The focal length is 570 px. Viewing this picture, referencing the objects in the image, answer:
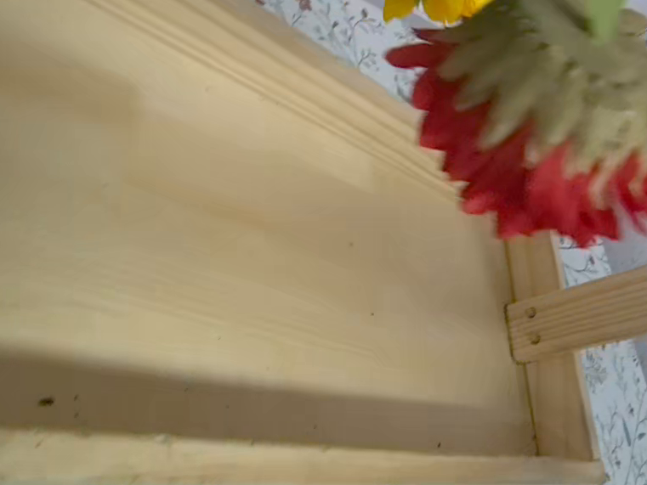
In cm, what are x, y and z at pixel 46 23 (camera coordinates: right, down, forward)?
(-13.1, -9.9, 28.9)

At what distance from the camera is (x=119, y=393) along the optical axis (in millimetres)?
258

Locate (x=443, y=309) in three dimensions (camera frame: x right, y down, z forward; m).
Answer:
(0.093, 0.048, 0.429)

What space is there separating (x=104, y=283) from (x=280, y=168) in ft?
0.425

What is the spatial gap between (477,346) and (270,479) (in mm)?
249

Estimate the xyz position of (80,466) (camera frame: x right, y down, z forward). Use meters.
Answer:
(-0.077, 0.068, 0.198)

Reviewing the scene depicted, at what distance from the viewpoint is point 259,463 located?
9.37 inches

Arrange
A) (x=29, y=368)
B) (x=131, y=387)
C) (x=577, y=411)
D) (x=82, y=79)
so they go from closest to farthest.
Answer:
(x=29, y=368), (x=131, y=387), (x=82, y=79), (x=577, y=411)

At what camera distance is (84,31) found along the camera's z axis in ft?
0.987

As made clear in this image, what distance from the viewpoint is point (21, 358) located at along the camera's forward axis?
0.784 ft

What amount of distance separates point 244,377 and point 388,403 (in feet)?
0.346

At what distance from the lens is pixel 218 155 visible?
332 mm

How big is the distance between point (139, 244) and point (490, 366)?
29.2 cm

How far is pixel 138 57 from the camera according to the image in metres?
0.317

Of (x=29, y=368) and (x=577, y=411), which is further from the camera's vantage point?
(x=577, y=411)

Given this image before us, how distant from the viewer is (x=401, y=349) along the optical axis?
38.4 centimetres

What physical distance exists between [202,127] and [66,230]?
96 millimetres

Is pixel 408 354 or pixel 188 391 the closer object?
pixel 188 391

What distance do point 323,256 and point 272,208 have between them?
0.143 ft

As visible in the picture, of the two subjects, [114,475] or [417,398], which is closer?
[114,475]

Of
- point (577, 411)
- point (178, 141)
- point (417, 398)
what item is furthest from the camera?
point (577, 411)

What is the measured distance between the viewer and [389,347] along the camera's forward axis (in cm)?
37.7

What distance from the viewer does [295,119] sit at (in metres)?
0.382
